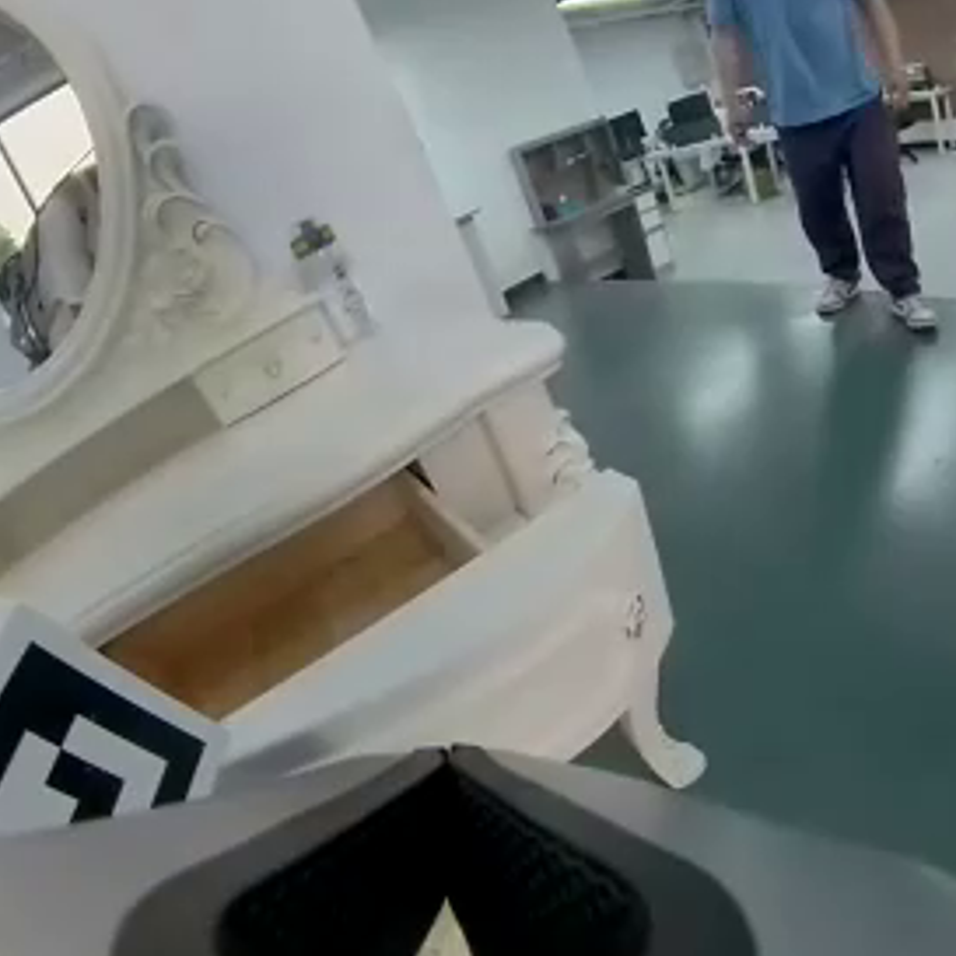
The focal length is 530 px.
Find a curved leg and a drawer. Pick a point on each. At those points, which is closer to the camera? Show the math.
Curved leg: at (677, 765), depth ~ 72.3 cm
Drawer: at (299, 348), depth ~ 59.3 cm
Depths: 59.3 < 72.3
Closer: drawer
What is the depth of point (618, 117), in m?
4.519
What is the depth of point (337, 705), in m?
0.222
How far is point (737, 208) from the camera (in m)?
4.257
